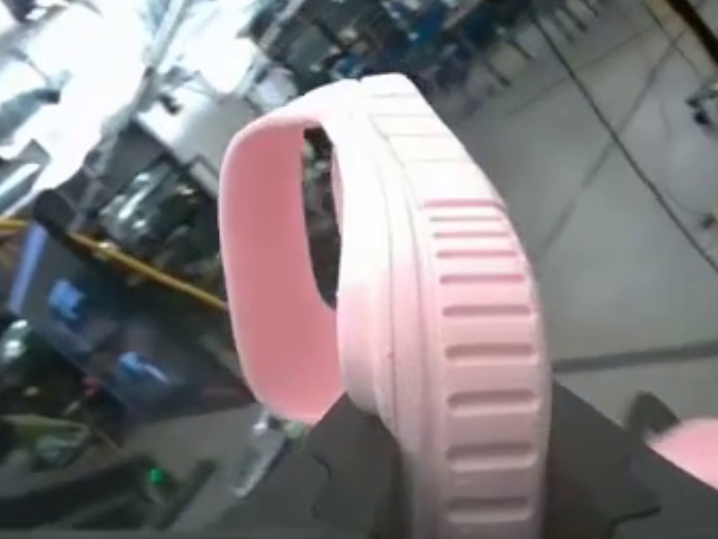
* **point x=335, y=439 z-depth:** 8cm
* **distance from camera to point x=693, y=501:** 6cm
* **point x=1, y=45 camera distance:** 428cm
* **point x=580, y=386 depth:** 251cm
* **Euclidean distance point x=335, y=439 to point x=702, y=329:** 243cm
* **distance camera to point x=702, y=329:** 221cm
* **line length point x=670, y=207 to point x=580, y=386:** 98cm
